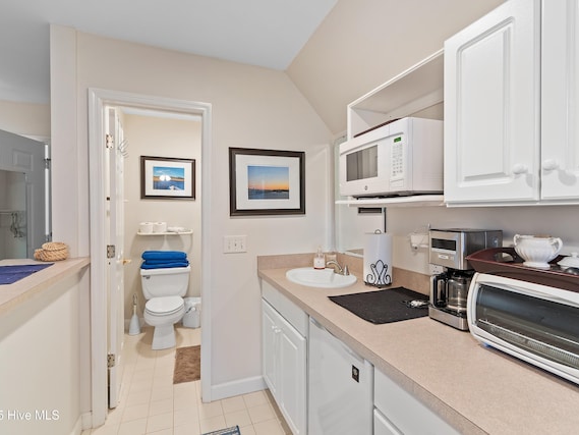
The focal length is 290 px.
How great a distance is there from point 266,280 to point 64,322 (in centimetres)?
112

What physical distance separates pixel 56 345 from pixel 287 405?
123cm

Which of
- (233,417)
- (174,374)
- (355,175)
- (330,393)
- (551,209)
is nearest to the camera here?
(551,209)

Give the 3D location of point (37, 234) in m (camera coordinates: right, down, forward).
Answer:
(-2.16, 0.15, 2.54)

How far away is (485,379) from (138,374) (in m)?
2.48

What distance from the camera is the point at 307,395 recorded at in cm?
143

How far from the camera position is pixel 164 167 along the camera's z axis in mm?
3268

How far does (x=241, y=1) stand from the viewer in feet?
4.88

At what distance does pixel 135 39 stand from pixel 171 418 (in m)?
2.36

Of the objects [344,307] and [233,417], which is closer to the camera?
[344,307]

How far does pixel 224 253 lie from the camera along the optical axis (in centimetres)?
207

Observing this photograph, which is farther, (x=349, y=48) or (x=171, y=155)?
(x=171, y=155)

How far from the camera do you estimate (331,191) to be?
7.69 feet

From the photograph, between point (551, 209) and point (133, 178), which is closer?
point (551, 209)

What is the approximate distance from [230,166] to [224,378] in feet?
4.89

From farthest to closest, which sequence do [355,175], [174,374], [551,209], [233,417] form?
[174,374]
[233,417]
[355,175]
[551,209]

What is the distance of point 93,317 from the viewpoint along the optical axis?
5.85 ft

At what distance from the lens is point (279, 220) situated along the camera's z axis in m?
2.22

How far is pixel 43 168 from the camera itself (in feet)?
8.37

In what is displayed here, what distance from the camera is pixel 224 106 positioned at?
205 centimetres

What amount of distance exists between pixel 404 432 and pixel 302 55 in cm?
202

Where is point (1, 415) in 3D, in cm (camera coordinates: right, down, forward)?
(-100, 68, 103)

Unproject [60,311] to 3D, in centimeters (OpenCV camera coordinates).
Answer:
(-117, 48, 151)
